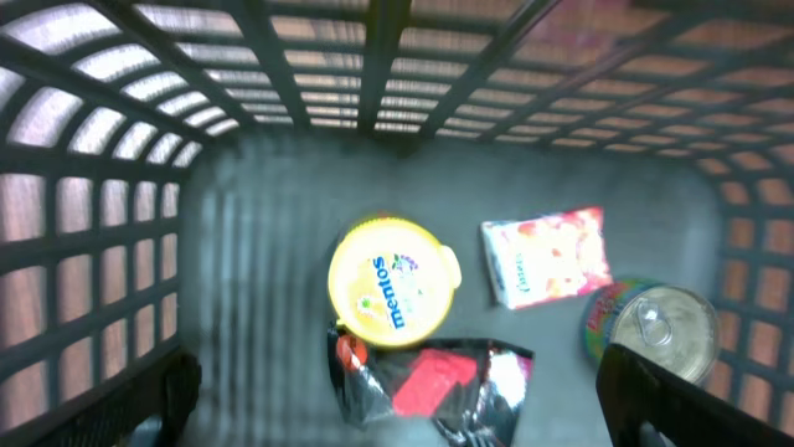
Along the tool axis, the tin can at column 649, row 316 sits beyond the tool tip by 0.13 metres.
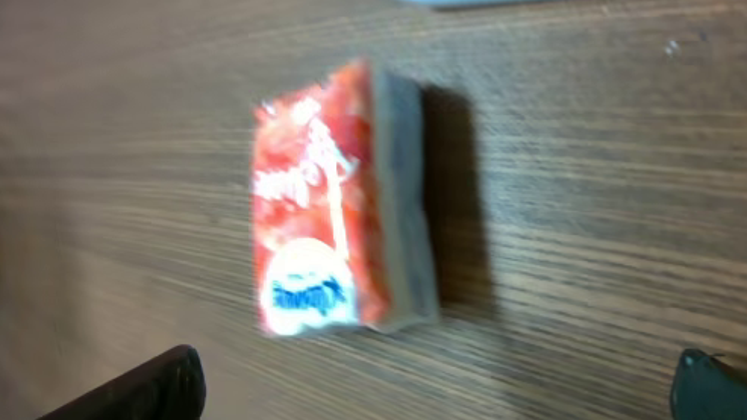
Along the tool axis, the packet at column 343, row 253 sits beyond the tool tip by 0.03 metres.
